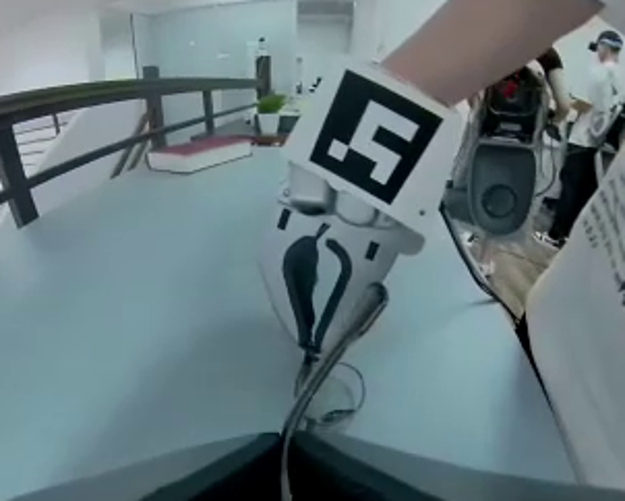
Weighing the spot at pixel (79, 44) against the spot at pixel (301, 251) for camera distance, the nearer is the spot at pixel (301, 251).
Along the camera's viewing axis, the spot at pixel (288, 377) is 22.9 centimetres out.
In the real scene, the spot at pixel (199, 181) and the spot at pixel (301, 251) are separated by 55.7 centimetres, point to point.
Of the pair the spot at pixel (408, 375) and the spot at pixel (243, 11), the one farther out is the spot at pixel (243, 11).
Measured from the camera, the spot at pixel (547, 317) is 24.7 centimetres away.
